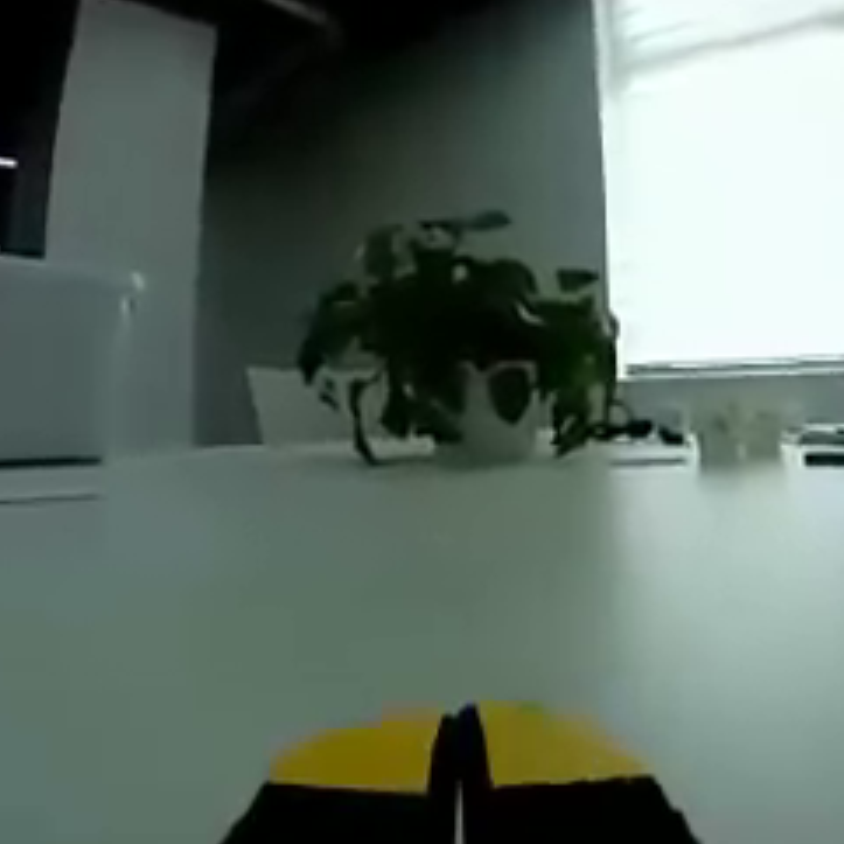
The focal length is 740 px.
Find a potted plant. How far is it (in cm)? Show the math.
Position in the image: (481, 355)
Edges: (306, 336), (614, 336)
Apparent span = 614 − 306 = 308 px
Physical span ≈ 39.0 cm
Depth = focal length × physical span ÷ apparent span = 740 × 39.0 ÷ 308 = 93.7 cm
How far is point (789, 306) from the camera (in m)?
2.19
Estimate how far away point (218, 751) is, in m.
0.14
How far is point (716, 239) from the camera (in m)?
2.36
